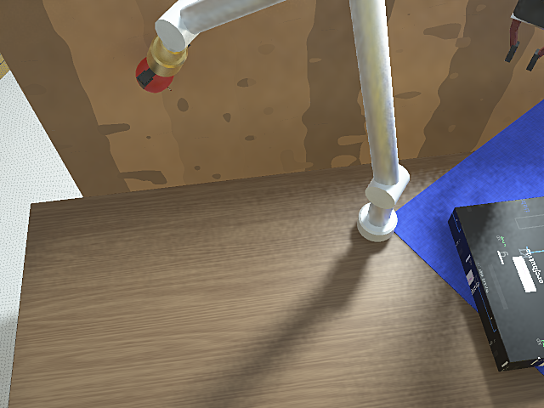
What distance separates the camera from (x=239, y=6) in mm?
746

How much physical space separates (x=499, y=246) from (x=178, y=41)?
652mm

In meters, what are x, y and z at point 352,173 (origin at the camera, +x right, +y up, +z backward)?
(0.166, 0.062, -1.153)

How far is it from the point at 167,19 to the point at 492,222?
66.6cm

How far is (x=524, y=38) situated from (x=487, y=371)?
75.2 centimetres

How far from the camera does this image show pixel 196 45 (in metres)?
1.143

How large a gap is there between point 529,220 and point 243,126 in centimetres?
68.7

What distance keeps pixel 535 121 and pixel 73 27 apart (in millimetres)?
977

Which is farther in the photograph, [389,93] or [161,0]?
[161,0]

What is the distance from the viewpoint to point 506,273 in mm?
968

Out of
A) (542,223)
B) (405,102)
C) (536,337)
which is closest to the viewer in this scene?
(536,337)

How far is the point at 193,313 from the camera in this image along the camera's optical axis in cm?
100.1

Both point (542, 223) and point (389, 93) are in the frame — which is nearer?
point (389, 93)

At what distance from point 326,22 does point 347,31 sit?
0.055 m

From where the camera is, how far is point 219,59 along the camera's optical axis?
3.880 ft

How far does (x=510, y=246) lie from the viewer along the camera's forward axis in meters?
0.995

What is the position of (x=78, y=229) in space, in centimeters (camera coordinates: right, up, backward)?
(-38.0, -5.1, -109.4)

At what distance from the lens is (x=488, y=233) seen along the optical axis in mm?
1009

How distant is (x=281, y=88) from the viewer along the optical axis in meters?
1.285

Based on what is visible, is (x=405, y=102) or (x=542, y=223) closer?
(x=542, y=223)

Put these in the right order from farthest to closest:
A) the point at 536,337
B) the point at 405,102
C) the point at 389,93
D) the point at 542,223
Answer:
1. the point at 405,102
2. the point at 542,223
3. the point at 536,337
4. the point at 389,93

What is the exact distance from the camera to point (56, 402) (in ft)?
3.030

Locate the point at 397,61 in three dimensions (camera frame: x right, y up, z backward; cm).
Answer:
(28.3, 32.2, -125.9)
